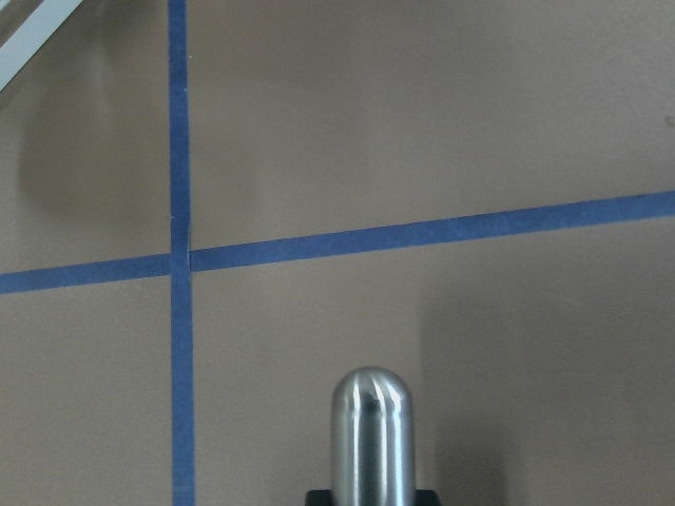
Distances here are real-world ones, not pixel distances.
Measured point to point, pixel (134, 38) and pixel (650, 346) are 264mm apart.
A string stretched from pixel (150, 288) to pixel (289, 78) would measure 113mm.
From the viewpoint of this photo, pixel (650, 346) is 174mm away.
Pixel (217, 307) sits 208mm from the camera.
